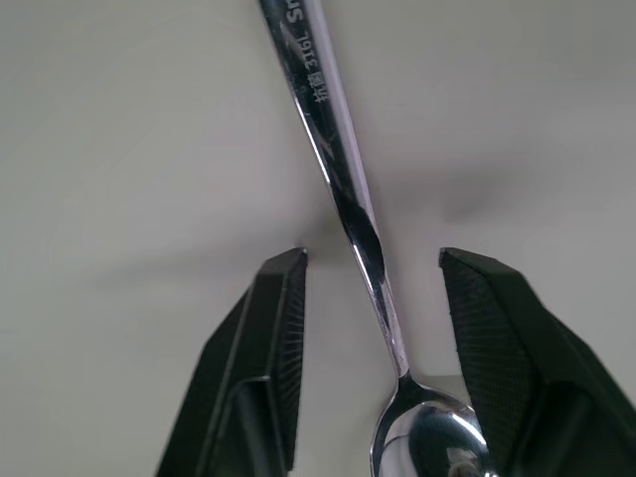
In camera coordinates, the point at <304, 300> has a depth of 9.9 centimetres.
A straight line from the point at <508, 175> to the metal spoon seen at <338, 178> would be 4.8 centimetres long.
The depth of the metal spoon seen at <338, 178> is 9.6 centimetres.
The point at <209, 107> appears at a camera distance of 8.8 centimetres.
